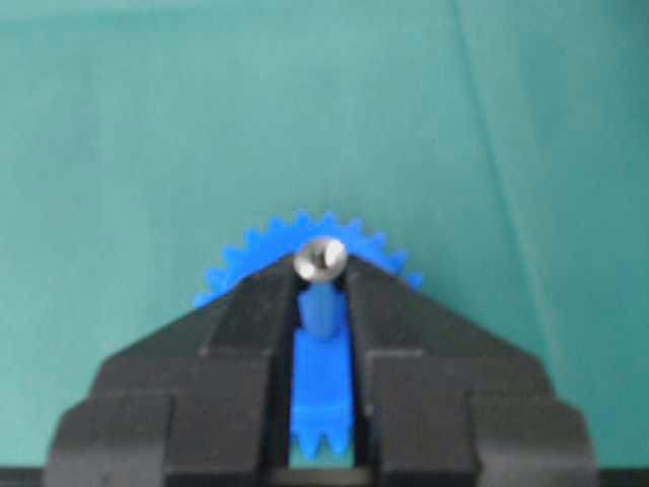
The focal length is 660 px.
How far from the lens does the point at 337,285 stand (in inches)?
6.26

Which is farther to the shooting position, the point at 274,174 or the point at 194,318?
the point at 274,174

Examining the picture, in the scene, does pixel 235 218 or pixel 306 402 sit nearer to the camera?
pixel 306 402

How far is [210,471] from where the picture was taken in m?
0.075

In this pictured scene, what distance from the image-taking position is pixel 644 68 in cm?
29.2

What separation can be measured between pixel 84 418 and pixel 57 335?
7.00 inches

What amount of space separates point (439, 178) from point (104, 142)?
0.140m

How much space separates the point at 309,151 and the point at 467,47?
8.9cm

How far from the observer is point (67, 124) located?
0.916 feet

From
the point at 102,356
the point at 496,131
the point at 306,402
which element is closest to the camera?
the point at 306,402

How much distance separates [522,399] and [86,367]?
0.632ft

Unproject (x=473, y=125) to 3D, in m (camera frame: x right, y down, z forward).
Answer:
(0.065, -0.054, 0.280)

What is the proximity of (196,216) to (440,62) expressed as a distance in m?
0.128

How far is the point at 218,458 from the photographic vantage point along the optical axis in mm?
76

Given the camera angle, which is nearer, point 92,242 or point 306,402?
point 306,402

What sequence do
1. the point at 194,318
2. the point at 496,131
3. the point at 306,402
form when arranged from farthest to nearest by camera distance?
the point at 496,131
the point at 306,402
the point at 194,318

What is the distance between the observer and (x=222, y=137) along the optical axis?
0.278m

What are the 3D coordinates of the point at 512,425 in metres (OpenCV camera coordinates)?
(0.023, 0.021, 0.080)

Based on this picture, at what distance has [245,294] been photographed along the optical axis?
12.6 cm

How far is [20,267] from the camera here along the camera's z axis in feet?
0.835

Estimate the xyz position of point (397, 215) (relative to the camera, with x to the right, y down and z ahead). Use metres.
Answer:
(0.031, -0.015, 0.264)

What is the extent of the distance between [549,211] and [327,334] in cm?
12.4

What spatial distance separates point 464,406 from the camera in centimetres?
8.4
